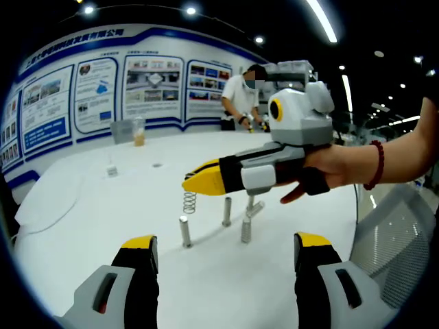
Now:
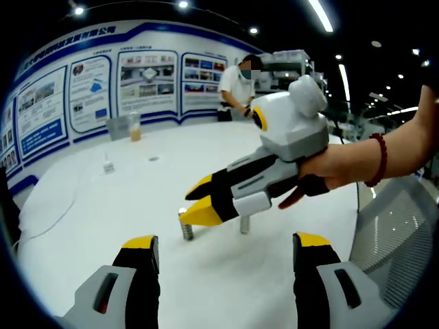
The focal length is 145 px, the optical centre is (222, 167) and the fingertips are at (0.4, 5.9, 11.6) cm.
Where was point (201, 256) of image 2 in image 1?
[201, 261]
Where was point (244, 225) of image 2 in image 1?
[246, 234]
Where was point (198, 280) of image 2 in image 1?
[197, 284]
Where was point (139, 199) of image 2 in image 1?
[141, 204]
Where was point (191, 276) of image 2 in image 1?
[191, 280]
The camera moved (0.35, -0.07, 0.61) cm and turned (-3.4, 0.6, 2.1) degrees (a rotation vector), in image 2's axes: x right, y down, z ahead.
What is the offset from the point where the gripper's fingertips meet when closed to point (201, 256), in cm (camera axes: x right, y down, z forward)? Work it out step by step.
Same point in image 1: (201, 261)
Lens distortion: too large to triangulate
Depth ≈ 17.3 cm
Right of the camera ≈ -3.0 cm
Down from the camera ≈ 12.3 cm
From the fingertips = (right, down, depth) - fingertips = (-3.0, 12.3, 17.3) - (0.4, 5.9, 11.6) = (-3.4, 6.4, 5.7) cm
Between the fingers? no
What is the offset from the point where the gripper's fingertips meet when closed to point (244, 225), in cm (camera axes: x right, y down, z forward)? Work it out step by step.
Same point in image 1: (246, 234)
Lens distortion: small
Without the rotation = (246, 234) rotated by (3.4, -0.6, -2.1) degrees = (246, 223)
Parallax in x = 246 - 244 = 2 px, too small to triangulate
Depth ≈ 22.1 cm
Right of the camera ≈ 3.6 cm
Down from the camera ≈ 9.4 cm
From the fingertips = (right, down, depth) - fingertips = (3.6, 9.4, 22.1) - (0.4, 5.9, 11.6) = (3.2, 3.5, 10.5) cm
Between the fingers? no
